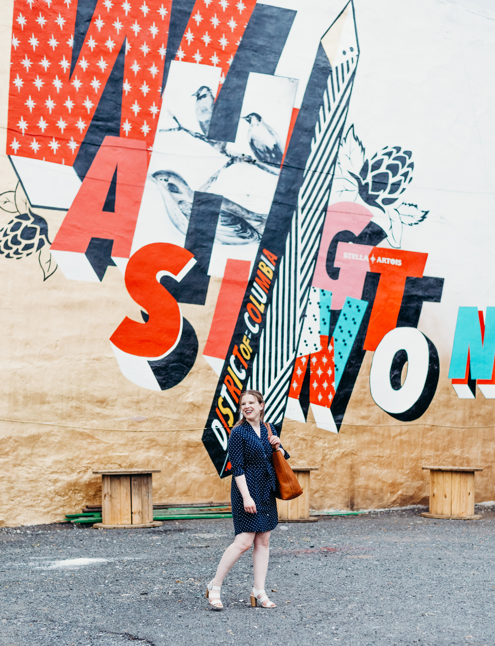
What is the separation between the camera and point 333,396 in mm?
9491

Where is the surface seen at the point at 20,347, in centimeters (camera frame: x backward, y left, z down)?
(-824, 267, 29)

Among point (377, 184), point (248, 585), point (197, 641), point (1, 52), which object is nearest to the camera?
point (197, 641)

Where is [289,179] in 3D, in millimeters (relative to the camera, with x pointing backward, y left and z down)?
(-9546, -574, -1953)

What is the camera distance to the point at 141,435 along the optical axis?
28.3 ft

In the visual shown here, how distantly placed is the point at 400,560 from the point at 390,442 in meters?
3.14

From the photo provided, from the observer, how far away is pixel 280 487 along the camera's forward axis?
4.87 meters

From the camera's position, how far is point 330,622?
4550 millimetres

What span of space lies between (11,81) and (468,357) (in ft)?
23.6

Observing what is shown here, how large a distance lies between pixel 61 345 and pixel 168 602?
13.6ft

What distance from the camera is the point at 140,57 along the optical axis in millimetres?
8945

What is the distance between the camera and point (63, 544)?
7234 mm

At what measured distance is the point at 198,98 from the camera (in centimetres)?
920

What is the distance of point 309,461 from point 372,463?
3.11ft

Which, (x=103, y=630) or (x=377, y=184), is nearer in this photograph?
(x=103, y=630)

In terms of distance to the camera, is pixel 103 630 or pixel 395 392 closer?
pixel 103 630

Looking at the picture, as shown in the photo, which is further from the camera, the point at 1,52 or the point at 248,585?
the point at 1,52

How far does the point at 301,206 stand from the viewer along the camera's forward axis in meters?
9.59

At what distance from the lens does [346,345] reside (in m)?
9.60

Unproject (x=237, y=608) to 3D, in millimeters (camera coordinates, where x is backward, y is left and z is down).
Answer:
(-4841, 67, 1987)

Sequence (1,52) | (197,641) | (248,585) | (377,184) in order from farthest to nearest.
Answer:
(377,184)
(1,52)
(248,585)
(197,641)

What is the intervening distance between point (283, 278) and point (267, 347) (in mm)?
955

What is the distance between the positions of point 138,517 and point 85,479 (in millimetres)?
831
